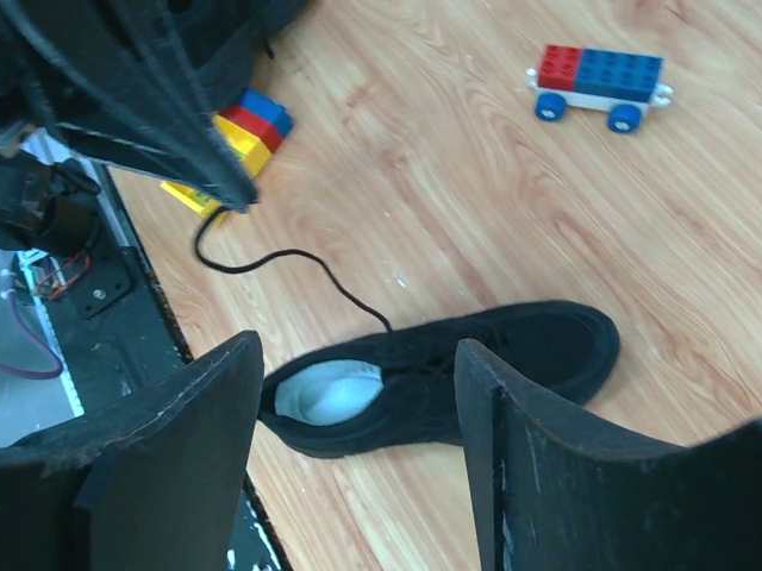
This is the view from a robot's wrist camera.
my fingertips and the black shoe at 358,397, less than 37 cm apart?

yes

